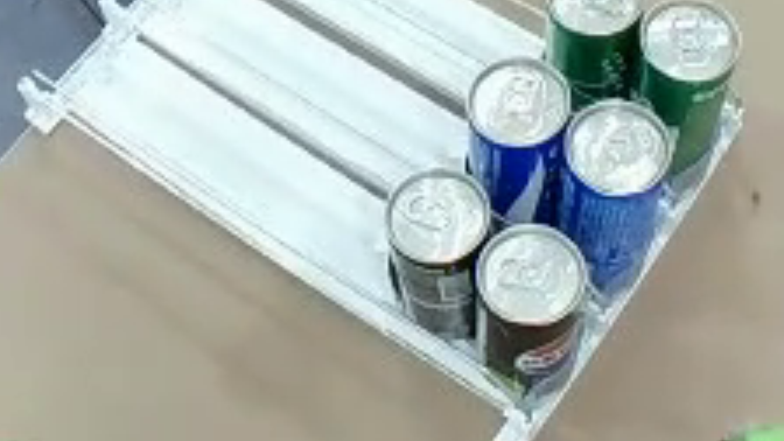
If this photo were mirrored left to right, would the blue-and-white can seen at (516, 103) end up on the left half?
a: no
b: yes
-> b
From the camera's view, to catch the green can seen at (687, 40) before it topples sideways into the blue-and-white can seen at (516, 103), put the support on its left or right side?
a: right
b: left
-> b
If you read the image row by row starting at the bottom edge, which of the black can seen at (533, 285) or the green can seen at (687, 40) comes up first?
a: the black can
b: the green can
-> a
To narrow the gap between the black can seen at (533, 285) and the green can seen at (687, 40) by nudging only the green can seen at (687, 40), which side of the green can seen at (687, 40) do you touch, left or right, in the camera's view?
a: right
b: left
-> a
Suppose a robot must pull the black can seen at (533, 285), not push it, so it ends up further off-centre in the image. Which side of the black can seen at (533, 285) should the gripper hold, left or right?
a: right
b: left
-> a
